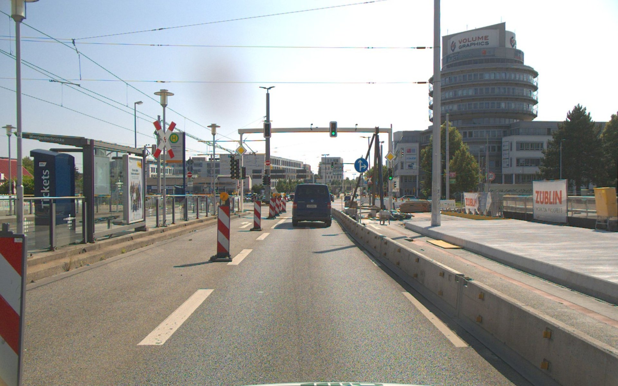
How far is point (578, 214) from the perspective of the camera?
20.9m

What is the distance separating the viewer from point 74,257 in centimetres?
1006

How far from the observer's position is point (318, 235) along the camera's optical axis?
19043 millimetres

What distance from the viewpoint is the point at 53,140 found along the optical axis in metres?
12.0

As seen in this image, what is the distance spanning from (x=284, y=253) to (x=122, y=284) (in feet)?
16.7

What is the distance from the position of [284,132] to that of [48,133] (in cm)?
2611

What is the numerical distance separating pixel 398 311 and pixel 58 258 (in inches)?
267

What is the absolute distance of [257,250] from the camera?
13.8 m

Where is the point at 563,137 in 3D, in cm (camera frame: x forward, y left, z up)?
(7983, -3824, 767)

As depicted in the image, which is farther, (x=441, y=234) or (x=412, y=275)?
(x=441, y=234)

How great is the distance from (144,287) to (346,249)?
696cm

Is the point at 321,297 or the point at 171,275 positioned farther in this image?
the point at 171,275

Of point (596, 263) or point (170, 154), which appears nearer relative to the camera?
point (596, 263)

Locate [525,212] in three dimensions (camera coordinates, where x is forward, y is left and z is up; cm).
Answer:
(2595, -1055, -108)

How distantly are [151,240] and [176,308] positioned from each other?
28.4 ft

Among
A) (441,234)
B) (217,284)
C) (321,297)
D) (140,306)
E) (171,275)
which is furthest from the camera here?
(441,234)

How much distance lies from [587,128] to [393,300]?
8172 centimetres

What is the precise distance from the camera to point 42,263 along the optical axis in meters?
9.37

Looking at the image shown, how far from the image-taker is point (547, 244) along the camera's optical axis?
13.4 meters

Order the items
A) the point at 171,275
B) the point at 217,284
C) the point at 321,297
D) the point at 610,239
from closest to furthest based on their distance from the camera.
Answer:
the point at 321,297, the point at 217,284, the point at 171,275, the point at 610,239

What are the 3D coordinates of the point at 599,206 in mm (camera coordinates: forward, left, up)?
(18623, -10221, -569)

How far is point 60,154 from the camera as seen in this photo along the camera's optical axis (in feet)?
36.4

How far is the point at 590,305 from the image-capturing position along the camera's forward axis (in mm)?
7623
